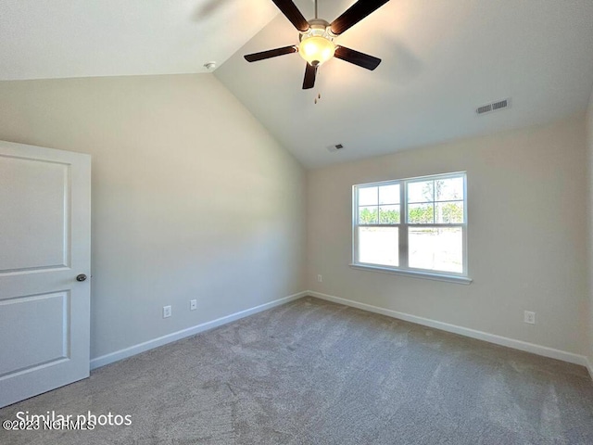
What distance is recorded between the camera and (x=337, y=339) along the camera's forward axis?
2.96 meters

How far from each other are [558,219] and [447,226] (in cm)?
99

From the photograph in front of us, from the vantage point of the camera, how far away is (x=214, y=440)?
158 centimetres

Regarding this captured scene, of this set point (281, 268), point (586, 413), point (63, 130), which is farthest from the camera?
point (281, 268)

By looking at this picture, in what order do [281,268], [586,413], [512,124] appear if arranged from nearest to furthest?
[586,413], [512,124], [281,268]

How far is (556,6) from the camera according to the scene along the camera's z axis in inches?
69.4

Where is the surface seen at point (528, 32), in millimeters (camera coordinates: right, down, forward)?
(1754, -1432, 1949)

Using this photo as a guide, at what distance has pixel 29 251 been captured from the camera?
1965 millimetres

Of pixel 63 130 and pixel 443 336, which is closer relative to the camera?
pixel 63 130

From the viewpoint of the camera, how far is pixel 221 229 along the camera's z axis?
3414mm

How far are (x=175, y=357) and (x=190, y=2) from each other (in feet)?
9.91

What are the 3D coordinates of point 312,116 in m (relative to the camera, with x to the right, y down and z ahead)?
(0.22, -1.42, 3.46)

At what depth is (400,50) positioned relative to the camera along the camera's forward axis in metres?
2.35

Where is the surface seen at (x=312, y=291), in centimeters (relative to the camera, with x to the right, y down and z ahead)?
(29, 125, 467)

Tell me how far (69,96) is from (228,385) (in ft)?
9.28

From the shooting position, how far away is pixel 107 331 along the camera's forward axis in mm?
2469

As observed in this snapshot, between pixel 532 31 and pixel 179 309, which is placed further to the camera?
pixel 179 309

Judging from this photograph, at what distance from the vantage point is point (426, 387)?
2.09 meters

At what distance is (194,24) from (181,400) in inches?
115

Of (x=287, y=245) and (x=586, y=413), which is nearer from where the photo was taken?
(x=586, y=413)

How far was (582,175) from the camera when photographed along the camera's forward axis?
7.93 ft

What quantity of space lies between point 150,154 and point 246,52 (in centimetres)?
151

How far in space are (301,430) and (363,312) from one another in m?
2.38
